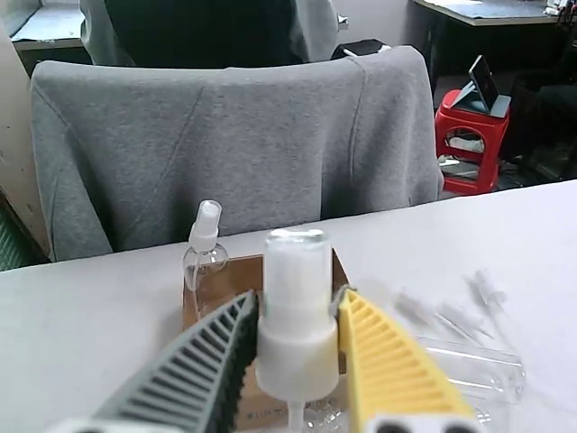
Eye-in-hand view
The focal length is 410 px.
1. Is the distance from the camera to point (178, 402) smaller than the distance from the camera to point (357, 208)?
Yes.
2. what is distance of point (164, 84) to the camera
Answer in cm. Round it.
Seen from the camera, point (164, 84) lies at a depth of 44cm.
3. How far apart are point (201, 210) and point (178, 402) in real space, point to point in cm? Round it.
Point (201, 210) and point (178, 402) are 25cm apart.
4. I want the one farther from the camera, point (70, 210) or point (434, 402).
Depth comparison of point (70, 210) and point (434, 402): the farther is point (70, 210).
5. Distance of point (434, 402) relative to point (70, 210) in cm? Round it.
Point (434, 402) lies at a distance from point (70, 210) of about 49cm.
